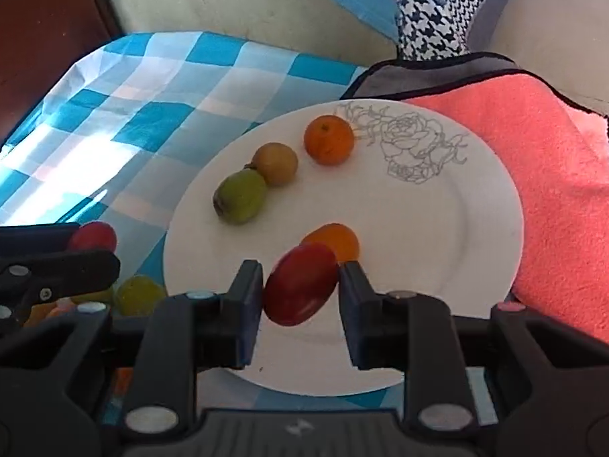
Would the pink towel at (552, 147) mostly fit inside a crop of the image's right half?
(a) no
(b) yes
b
A puck slides from the white plate at (429, 202) horizontally toward the right border of the image. Will it go over the image's central vertical line?
(a) no
(b) yes
a
After spinning the image a full circle, would the pink towel at (552, 147) lie right or left of centre?
(a) right
(b) left
a
